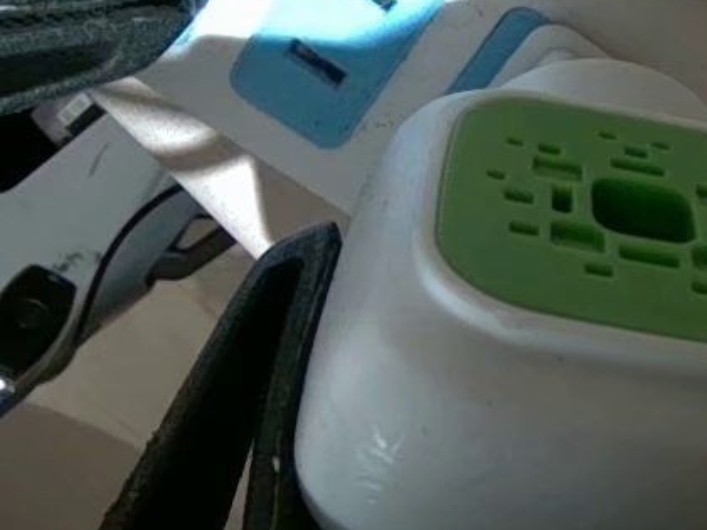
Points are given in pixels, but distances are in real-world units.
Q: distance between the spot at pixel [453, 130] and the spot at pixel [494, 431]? About 3.3 cm.
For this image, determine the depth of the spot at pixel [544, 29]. About 15.1 cm.
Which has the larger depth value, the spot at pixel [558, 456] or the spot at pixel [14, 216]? The spot at pixel [14, 216].
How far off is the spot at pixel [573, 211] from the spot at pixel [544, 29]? About 6.8 cm.
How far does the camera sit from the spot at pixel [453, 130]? About 10.0 cm.
